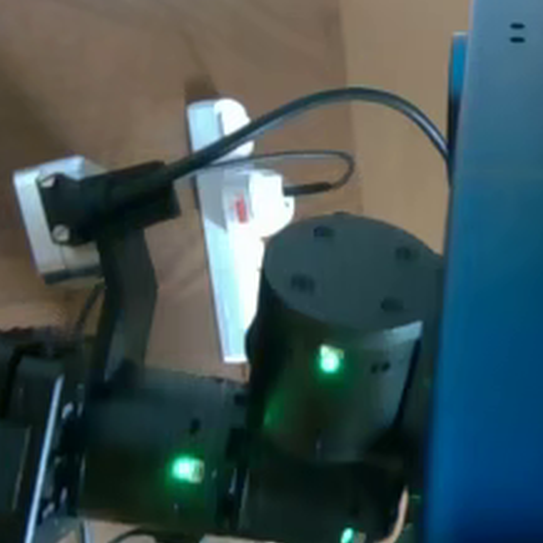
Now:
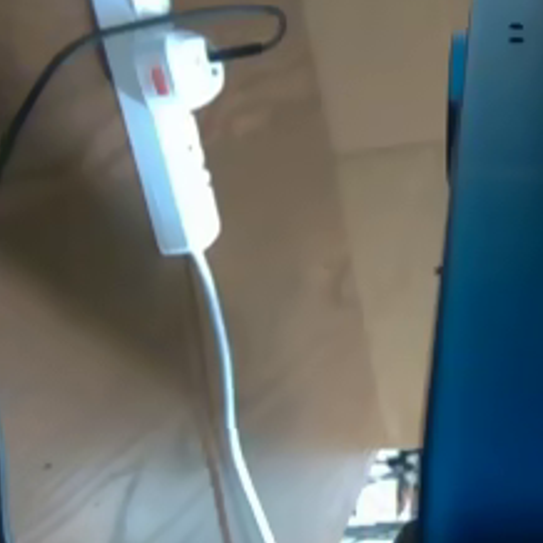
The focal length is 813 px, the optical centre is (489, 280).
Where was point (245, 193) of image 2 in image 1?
hidden
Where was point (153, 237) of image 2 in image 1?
[219, 346]
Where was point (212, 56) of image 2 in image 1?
[286, 191]
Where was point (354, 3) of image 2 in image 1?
[402, 147]
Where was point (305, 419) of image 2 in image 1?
hidden
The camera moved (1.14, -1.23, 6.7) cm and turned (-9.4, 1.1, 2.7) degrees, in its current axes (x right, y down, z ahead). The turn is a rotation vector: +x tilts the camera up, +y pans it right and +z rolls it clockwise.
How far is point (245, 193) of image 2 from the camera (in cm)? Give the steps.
Match in image 1: hidden, so can't triangulate
Depth by eye ≈ 73.2 cm
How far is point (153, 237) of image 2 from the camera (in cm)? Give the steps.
Match in image 1: (219, 346)
Lens distortion: small
With the camera's turn undone = (219, 346) rotated by (9.4, -1.1, -2.7) degrees = (202, 225)
Shift in x = 202 - 153 = 49 px
Pixels from centre = 202 - 489 = -287 px
Depth = (focal length * move right - pixels from centre * move ahead) / shift = (813 * 1.14 - (-287) * 6.7) / 49 = (926.82 - (-1922.9)) / 49 = 2849.72 / 49 = 58.2 cm
